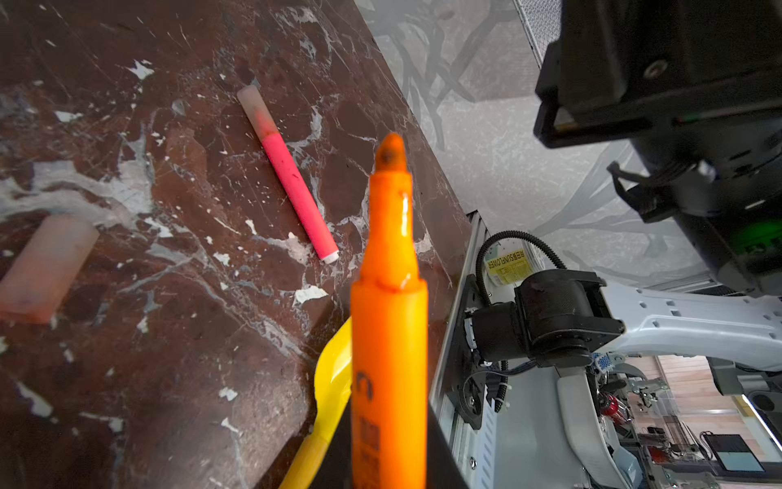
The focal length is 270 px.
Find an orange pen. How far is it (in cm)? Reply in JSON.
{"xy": [389, 296], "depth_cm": 4.7}
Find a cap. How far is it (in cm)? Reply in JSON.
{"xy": [253, 106], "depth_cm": 20.0}
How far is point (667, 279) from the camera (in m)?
0.549
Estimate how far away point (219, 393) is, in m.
0.136
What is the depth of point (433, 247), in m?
0.382
